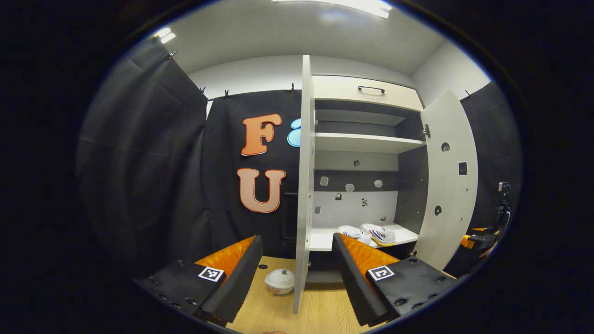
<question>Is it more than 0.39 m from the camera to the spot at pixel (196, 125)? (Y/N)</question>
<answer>Y</answer>
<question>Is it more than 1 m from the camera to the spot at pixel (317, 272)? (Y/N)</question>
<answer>N</answer>
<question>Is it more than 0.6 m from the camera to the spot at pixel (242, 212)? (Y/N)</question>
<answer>Y</answer>
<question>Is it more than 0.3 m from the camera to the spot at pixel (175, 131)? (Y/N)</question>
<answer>Y</answer>
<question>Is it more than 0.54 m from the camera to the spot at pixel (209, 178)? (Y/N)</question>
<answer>Y</answer>
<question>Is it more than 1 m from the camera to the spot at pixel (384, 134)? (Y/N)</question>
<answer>N</answer>
